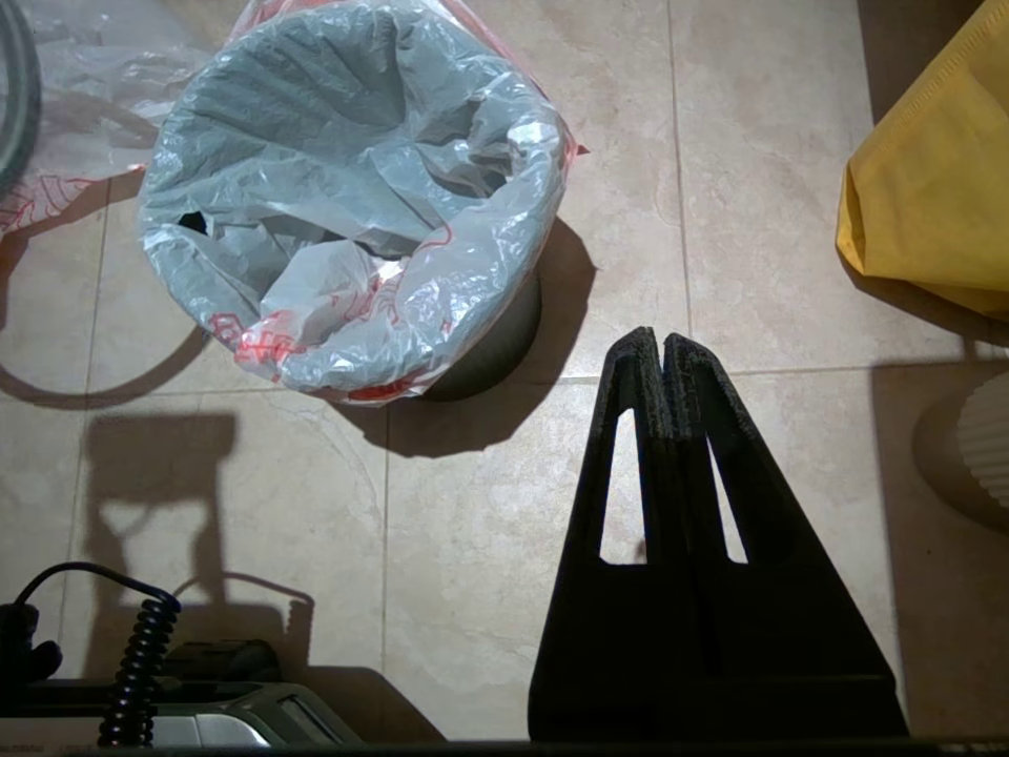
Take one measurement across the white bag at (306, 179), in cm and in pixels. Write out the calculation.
True span ≈ 26.8 cm
Opposite edges: (158, 142), (545, 240)
Span in pixels = √((545 - 158)² + (240 - 142)²) = 399 px
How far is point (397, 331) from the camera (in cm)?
41.1
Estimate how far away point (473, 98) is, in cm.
45.2
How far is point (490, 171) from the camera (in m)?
0.483
